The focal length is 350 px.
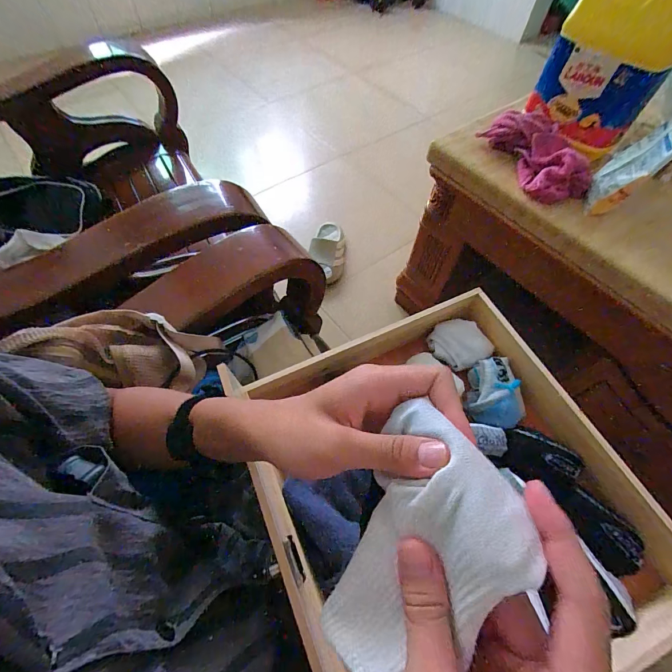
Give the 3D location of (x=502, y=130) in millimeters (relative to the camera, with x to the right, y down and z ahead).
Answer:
(362, -449, 754)

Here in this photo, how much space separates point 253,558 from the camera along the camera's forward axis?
387mm

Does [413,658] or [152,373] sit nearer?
[413,658]

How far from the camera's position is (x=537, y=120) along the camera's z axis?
0.723m

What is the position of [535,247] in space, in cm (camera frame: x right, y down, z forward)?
(42.1, -18.7, 73.2)

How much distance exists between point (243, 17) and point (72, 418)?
2.674 meters

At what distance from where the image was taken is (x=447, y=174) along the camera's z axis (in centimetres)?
84.2

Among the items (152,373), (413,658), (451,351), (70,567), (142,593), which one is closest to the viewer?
(413,658)

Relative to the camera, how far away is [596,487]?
0.411m

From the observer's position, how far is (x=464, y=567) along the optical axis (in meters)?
0.166

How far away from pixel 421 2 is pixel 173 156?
1.483 metres

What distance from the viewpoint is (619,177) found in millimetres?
634

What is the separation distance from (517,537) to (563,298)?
0.721 meters

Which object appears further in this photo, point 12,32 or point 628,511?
point 12,32

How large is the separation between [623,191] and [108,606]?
0.903m

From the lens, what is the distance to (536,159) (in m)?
0.699

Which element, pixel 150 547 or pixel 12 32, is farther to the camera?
pixel 12 32

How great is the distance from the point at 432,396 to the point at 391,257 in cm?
135.1

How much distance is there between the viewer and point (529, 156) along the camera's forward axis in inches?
28.08

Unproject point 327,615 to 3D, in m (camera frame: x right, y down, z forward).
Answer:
(-0.005, 0.166, 0.205)

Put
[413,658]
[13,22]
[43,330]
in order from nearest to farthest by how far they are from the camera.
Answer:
[413,658], [43,330], [13,22]

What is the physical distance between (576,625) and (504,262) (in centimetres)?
77.9

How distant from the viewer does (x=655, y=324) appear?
0.637 m
